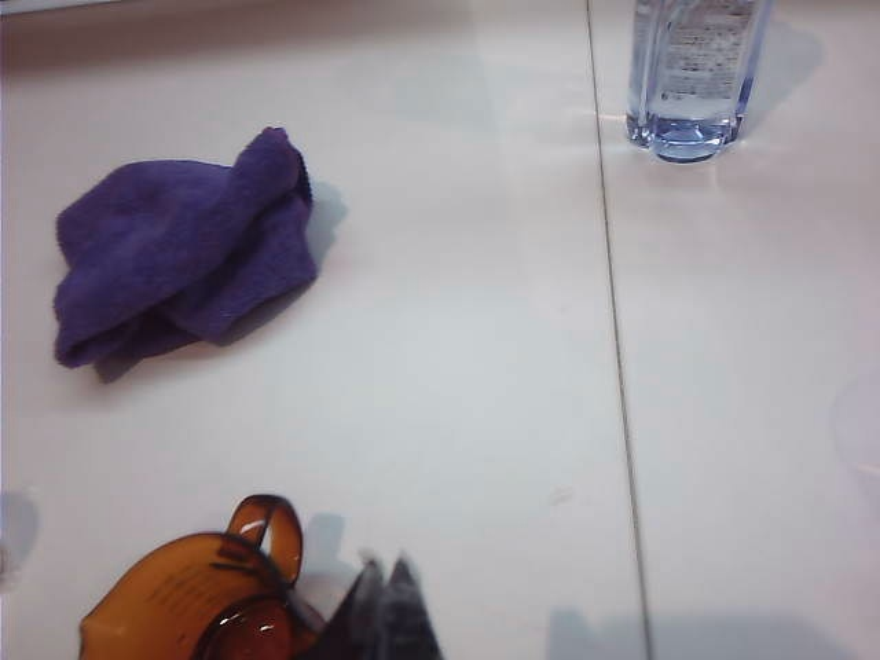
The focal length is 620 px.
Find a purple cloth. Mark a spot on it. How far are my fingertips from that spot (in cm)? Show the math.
Where the fingertips would meet: at (389, 571), depth ≈ 9.6 cm
Purple cloth: at (175, 246), depth ≈ 28.7 cm
Ahead = object depth − fingertip depth = 28.7 − 9.6 = 19.1 cm
Right of the fingertips ≈ -11.6 cm
Down from the fingertips ≈ -7.4 cm
Distance = √(ahead² + right² + down²) = √(19.1² + (-11.6)² + (-7.4)²) = 23.5 cm
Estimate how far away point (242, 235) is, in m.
0.302
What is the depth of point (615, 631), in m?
0.210
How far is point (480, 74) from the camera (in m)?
0.412
